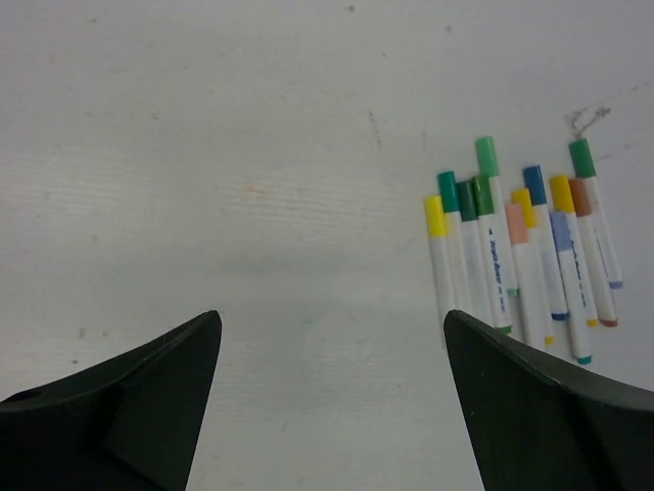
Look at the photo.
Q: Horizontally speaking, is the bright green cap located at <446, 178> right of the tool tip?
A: Yes.
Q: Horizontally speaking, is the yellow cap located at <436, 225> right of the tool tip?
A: Yes.
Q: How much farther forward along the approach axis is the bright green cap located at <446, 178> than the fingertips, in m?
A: 0.153 m.
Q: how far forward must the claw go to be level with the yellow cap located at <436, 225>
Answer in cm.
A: 12.7 cm.
